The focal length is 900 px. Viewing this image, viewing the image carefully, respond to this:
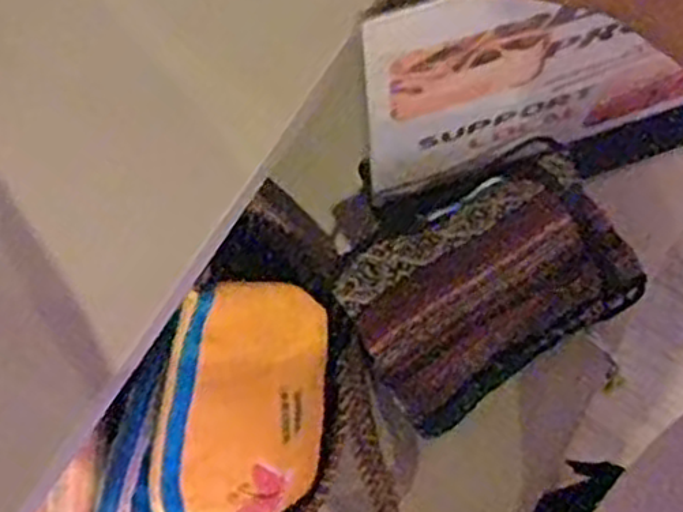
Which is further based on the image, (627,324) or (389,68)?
(627,324)

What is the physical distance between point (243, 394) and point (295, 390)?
0.033 meters

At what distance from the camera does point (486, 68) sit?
486mm

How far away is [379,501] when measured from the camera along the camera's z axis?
1.730 ft

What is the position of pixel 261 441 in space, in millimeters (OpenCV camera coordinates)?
(-43, 99, 483)

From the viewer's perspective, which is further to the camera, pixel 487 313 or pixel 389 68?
pixel 487 313

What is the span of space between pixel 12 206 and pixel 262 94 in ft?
0.431

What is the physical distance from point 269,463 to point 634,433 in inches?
46.95

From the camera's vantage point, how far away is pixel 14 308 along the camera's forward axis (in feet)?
1.382

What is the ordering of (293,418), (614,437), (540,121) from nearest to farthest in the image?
1. (293,418)
2. (540,121)
3. (614,437)

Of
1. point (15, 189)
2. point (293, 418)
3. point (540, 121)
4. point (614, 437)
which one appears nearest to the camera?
point (15, 189)

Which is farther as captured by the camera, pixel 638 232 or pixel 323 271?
pixel 638 232

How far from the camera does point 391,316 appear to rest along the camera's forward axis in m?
0.501

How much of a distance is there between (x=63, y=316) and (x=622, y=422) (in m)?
1.309

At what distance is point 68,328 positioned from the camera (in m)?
0.411

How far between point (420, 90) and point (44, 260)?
0.212 m

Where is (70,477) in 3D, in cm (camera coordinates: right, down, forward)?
(-14.1, 11.5, 47.5)

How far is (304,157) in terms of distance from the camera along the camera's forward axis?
0.609 meters

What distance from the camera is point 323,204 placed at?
61.9cm

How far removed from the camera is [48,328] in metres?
0.417

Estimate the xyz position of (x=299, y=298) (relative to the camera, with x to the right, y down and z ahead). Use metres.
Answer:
(-0.023, 0.023, 0.493)

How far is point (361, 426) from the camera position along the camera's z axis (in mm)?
544

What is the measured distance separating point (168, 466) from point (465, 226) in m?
0.211
